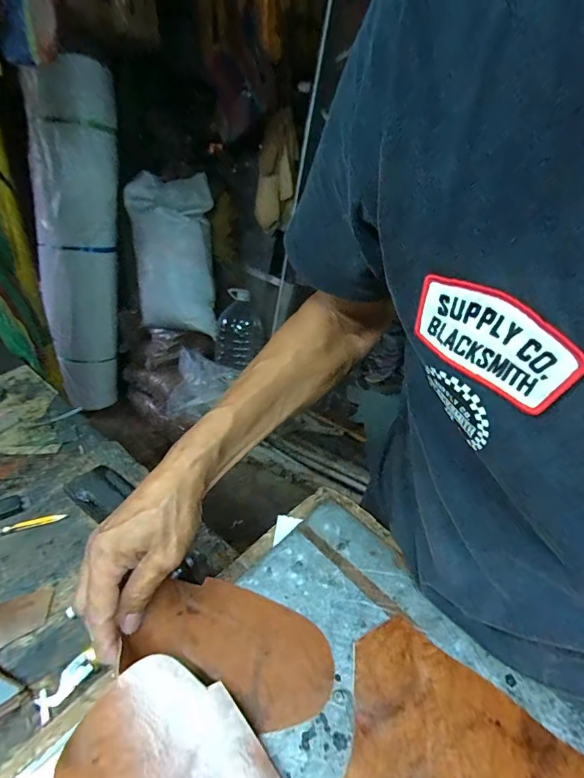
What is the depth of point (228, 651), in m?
0.307
